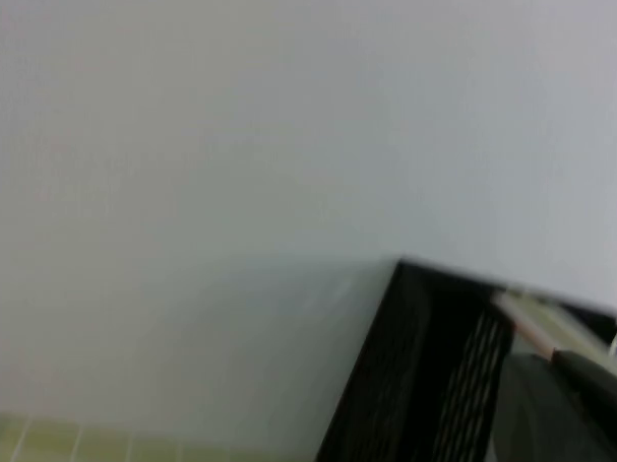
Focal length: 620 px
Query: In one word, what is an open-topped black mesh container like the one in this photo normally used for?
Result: Storage
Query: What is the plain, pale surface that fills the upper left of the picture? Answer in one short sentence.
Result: It is a wall.
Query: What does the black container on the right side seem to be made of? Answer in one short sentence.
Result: It seems to be made of black metal mesh.
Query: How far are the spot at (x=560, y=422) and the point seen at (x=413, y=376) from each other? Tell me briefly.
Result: Looks like 18.7 inches.
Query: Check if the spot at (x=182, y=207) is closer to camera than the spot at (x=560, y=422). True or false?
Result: False.
